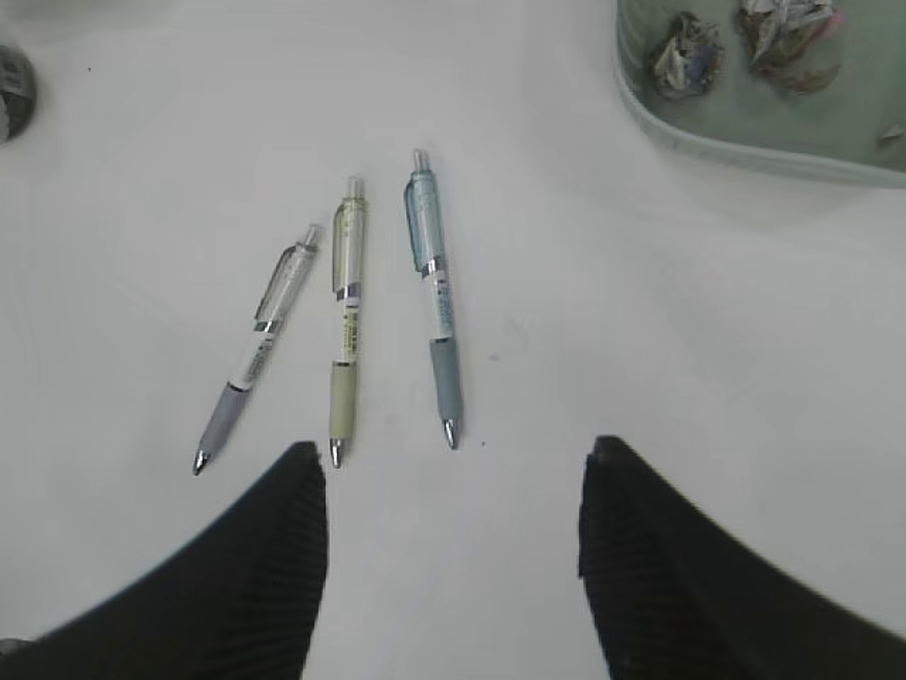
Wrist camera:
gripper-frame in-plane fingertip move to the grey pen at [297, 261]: left: 73 millimetres; down: 50 millimetres
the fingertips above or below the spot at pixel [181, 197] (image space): below
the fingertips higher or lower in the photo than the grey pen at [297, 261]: lower
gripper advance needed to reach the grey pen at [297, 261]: 238 millimetres
